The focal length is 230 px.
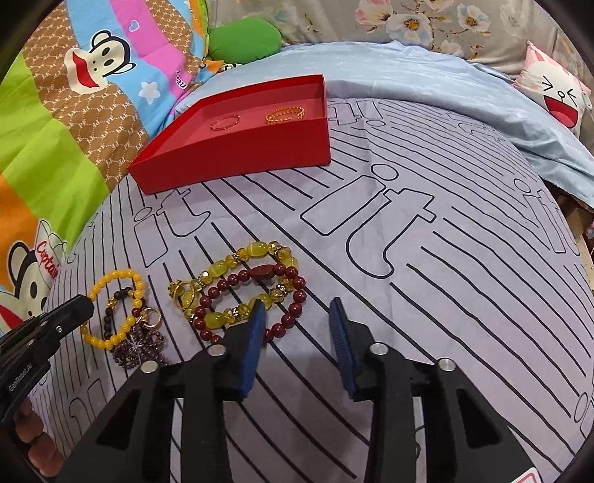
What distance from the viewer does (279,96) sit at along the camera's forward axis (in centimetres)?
34.7

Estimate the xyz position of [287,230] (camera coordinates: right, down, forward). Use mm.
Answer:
(-8, -14, 169)

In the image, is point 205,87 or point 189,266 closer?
point 189,266

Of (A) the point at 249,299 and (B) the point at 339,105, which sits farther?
(B) the point at 339,105

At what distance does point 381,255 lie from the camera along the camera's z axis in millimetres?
143

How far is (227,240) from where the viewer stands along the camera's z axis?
0.174m

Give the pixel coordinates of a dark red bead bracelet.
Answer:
(300, 296)

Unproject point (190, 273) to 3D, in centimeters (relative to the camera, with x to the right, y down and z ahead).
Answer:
(-8.2, 1.8, 16.1)

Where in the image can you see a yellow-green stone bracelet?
(256, 251)

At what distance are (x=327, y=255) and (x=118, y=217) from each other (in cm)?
27.5

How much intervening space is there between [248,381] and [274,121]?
0.322 meters

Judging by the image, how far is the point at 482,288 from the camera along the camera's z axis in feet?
0.370

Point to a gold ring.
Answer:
(182, 292)

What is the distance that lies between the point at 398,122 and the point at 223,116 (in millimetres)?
309

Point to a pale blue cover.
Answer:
[426,71]

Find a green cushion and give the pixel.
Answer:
(245, 37)

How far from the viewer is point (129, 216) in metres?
0.228

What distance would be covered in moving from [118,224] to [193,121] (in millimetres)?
234

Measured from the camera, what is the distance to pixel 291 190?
0.641ft

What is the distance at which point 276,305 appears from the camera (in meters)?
0.137

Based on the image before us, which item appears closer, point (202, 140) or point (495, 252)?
point (495, 252)

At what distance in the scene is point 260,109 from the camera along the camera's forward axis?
353 mm
